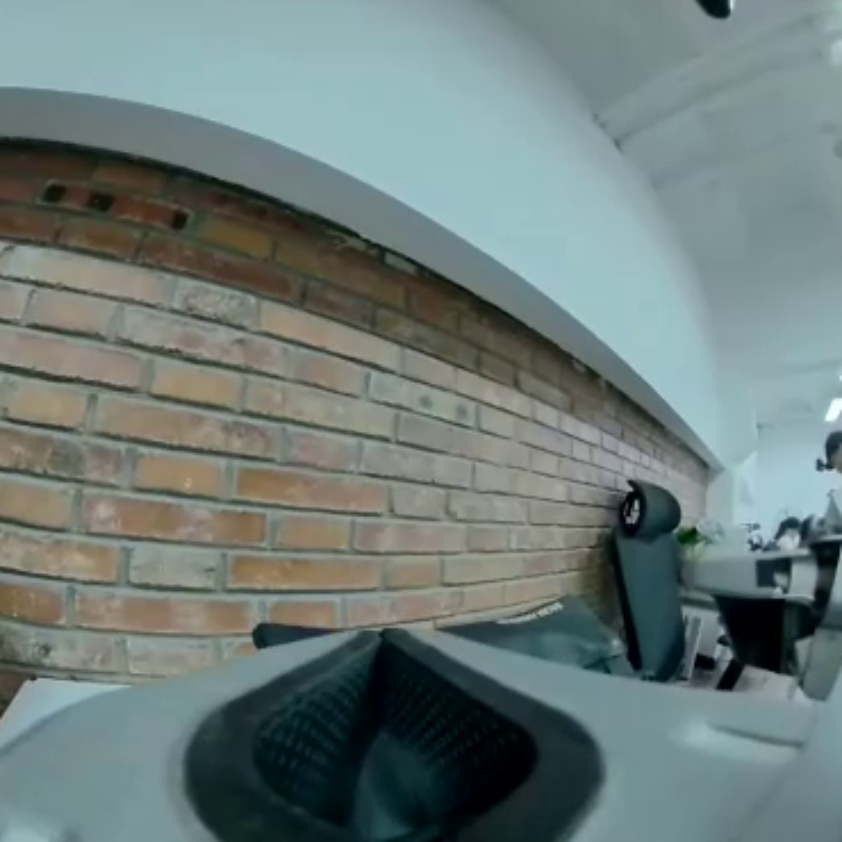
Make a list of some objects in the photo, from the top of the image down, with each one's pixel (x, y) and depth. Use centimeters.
1. green plant: [690, 538], 113.2 cm
2. black office chair: [645, 551], 85.8 cm
3. black bag: [563, 631], 24.9 cm

